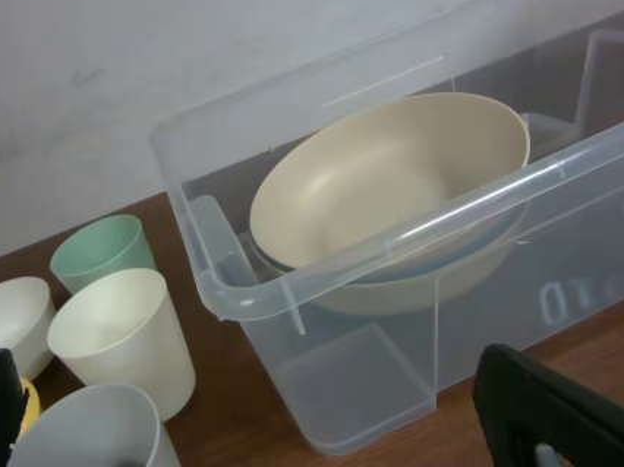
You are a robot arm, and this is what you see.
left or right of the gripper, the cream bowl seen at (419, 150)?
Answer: Right, as far as I can tell.
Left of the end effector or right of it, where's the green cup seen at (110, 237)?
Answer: It's left for the green cup seen at (110, 237).
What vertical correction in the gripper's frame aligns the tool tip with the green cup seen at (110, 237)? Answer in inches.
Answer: The up/down offset of the green cup seen at (110, 237) from the tool axis, in the gripper's own frame, is 5.1 inches down.
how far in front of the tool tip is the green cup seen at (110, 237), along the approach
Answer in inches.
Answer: Looks like 11.0 inches.
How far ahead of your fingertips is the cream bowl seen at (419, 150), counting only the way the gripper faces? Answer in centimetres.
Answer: The cream bowl seen at (419, 150) is 32.1 centimetres ahead.
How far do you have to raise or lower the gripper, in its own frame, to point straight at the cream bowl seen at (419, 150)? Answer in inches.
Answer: The gripper's vertical error to the cream bowl seen at (419, 150), expressed in its own frame, is 2.6 inches down.
